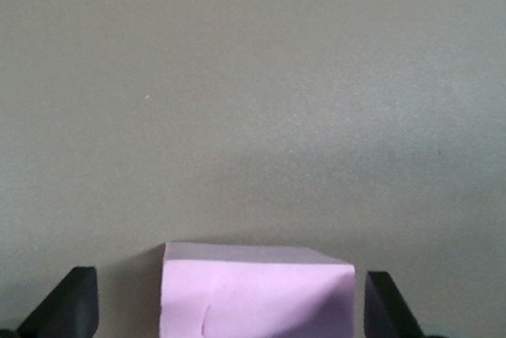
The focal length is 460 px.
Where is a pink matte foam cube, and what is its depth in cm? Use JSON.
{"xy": [258, 317], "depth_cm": 14.2}
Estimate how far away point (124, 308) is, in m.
0.189
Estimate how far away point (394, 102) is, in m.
0.228
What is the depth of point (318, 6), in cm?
22.8
